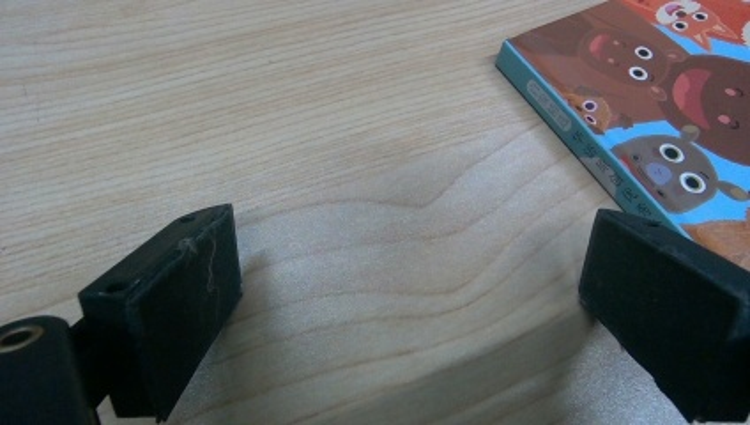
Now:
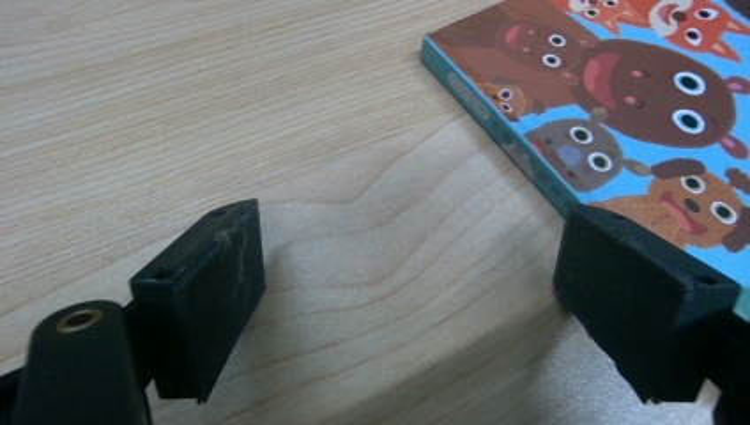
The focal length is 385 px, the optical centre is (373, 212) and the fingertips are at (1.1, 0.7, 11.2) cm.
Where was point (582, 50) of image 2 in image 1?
[671, 64]
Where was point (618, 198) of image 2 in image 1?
[713, 222]
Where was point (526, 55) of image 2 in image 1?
[611, 66]
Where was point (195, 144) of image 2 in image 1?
[265, 136]
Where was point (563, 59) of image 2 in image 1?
[650, 72]
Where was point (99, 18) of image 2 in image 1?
[172, 5]
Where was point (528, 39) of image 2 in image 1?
[612, 50]
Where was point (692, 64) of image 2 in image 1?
out of view
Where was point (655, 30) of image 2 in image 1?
[748, 47]
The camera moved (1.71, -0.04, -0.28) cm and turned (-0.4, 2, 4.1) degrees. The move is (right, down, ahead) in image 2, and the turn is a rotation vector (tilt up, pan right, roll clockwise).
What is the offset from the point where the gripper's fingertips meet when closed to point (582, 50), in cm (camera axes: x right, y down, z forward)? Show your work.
Same point in image 1: (671, 64)
Lens distortion: small
With the camera's turn undone = (671, 64) rotated by (0.4, -2, -4.1) degrees = (640, 45)
Shift in x = 640 − 582 = 58 px
Pixels from centre = 640 − 373 = 267 px
Depth = (focal length × move right − pixels from centre × move ahead) ÷ shift = (385 × 1.71 − 267 × (-0.28)) ÷ 58 = (658.35 − (-74.76)) ÷ 58 = 733.11 ÷ 58 = 12.6 cm
Right of the camera = (x − centre x) × depth ÷ focal length = (582 − 373) × 12.6 ÷ 385 = 6.8 cm
Down from the camera = (y − centre y) × depth ÷ focal length = (50 − 212) × 12.6 ÷ 385 = -5.3 cm
Offset = (right, down, depth) − fingertips = (6.8, -5.3, 12.6) − (1.1, 0.7, 11.2) = (5.7, -6.0, 1.4) cm
Between the fingers? no
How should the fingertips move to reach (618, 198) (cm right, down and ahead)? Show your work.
Same point in image 1: (713, 222)
Lens distortion: small
With the camera's turn undone = (713, 222) rotated by (0.4, -2, -4.1) degrees = (690, 196)
Shift in x = 690 − 618 = 72 px
Pixels from centre = 690 − 373 = 317 px
Depth = (focal length × move right − pixels from centre × move ahead) ÷ shift = (385 × 1.71 − 317 × (-0.28)) ÷ 72 = (658.35 − (-88.76)) ÷ 72 = 747.11 ÷ 72 = 10.4 cm
Right of the camera = (x − centre x) × depth ÷ focal length = (618 − 373) × 10.4 ÷ 385 = 6.6 cm
Down from the camera = (y − centre y) × depth ÷ focal length = (198 − 212) × 10.4 ÷ 385 = -0.4 cm
Offset = (right, down, depth) − fingertips = (6.6, -0.4, 10.4) − (1.1, 0.7, 11.2) = (5.5, -1.1, -0.8) cm
Between the fingers? no
